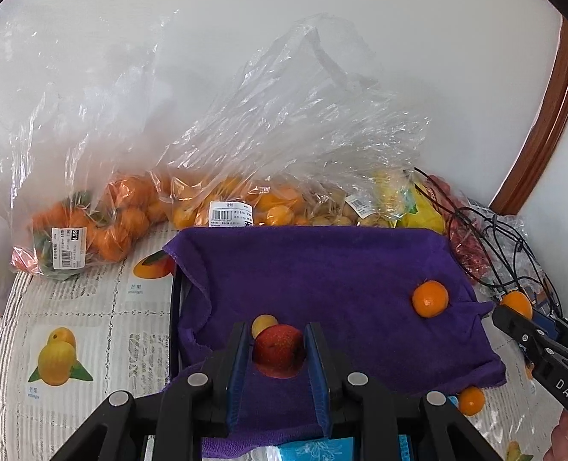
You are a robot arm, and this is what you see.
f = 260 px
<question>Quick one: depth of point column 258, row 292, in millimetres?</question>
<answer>about 259 millimetres</answer>
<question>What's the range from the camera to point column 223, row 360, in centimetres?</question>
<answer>about 8.2 centimetres</answer>
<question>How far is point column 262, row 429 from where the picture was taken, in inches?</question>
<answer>about 6.4 inches</answer>
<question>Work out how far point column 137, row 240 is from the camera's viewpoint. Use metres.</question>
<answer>about 0.288 metres</answer>
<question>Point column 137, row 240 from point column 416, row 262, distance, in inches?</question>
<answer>about 14.2 inches</answer>
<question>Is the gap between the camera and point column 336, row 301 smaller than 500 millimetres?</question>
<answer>yep</answer>
